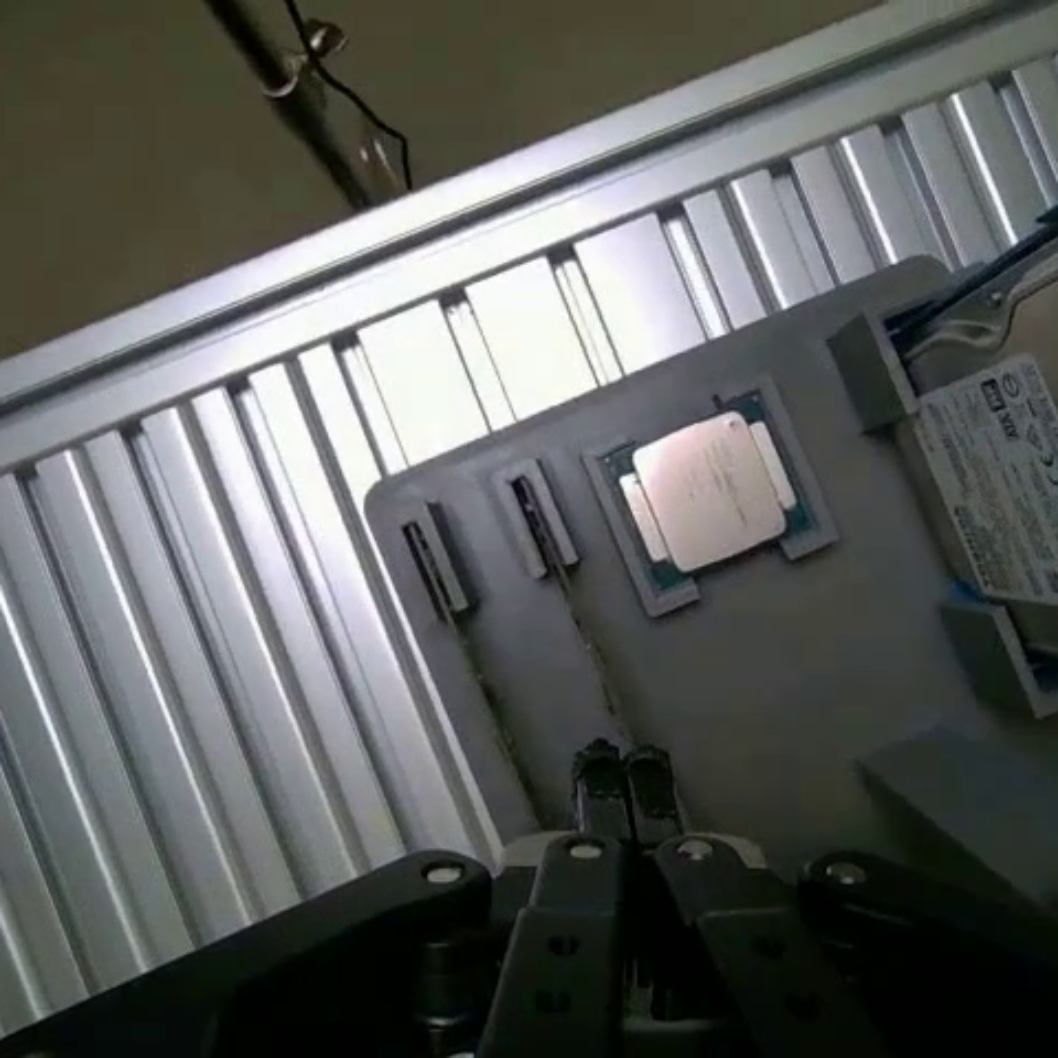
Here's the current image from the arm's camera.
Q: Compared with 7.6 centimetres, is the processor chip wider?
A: no
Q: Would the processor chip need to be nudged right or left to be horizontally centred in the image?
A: left
